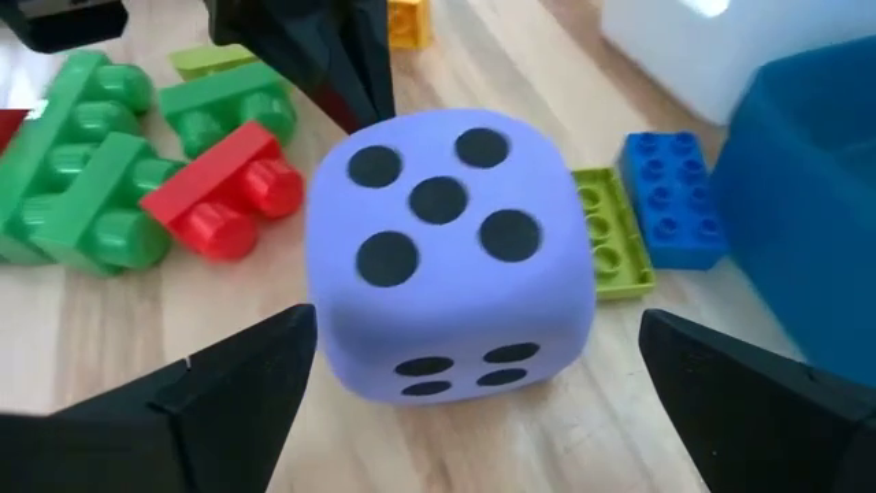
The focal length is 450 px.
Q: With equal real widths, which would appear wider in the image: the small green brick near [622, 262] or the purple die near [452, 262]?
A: the purple die
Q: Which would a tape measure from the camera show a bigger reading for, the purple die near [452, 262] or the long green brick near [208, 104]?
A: the long green brick
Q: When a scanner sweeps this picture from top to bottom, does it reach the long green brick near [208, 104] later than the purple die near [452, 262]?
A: no
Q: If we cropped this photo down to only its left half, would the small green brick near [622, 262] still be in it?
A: no
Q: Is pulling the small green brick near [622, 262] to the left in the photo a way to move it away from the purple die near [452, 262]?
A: no
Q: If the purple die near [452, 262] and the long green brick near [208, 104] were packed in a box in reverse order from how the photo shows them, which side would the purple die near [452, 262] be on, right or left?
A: left
